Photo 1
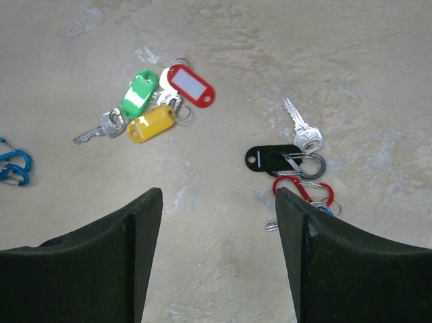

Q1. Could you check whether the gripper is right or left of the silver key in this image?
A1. right

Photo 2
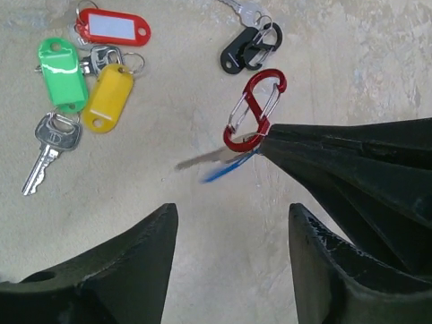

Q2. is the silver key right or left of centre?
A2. left

